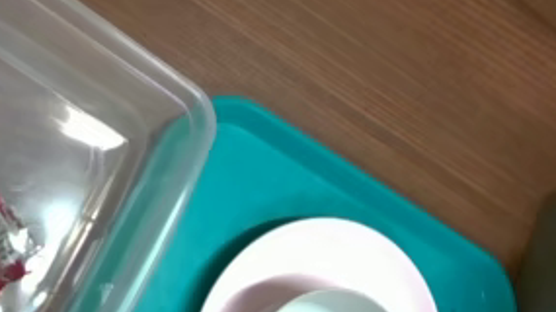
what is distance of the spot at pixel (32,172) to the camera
0.348 m.

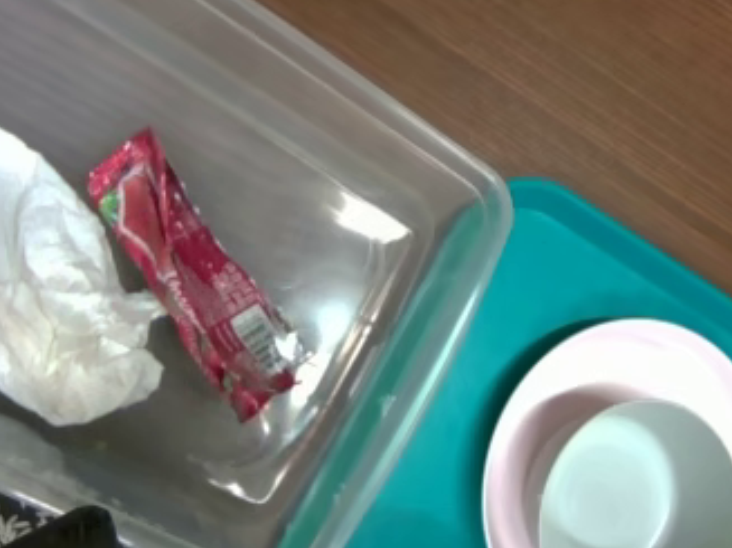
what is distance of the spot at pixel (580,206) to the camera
0.396 m.

